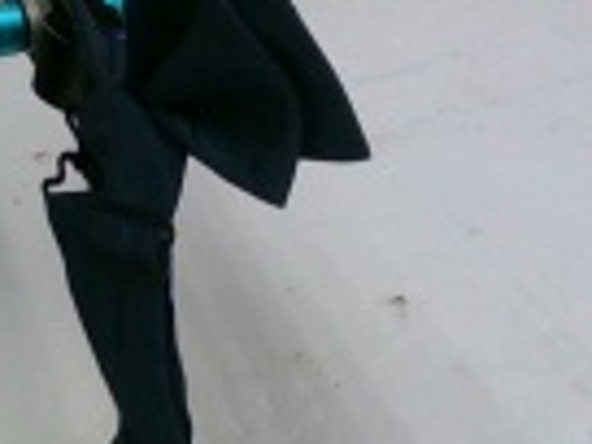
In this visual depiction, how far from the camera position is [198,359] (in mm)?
365

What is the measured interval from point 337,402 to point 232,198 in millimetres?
136

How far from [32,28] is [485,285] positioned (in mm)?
230

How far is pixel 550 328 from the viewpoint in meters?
0.374

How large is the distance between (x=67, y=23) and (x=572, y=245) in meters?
0.263

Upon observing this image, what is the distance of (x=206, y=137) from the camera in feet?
0.535

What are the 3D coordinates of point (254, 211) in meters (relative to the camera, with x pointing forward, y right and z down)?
(0.441, -0.020, -0.006)

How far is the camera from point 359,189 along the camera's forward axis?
1.478 ft

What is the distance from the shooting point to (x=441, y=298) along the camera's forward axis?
0.388 meters

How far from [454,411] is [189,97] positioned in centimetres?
21.3

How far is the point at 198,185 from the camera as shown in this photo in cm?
46.1

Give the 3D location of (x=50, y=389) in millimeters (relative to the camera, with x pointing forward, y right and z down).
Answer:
(354, -93, 63)

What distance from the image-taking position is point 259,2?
0.466 feet

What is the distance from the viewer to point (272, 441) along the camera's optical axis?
33.3 centimetres

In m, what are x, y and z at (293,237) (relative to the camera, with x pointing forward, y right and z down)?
(0.424, -0.002, 0.006)

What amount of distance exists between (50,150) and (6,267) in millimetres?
96

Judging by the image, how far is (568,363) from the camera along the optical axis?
359 millimetres
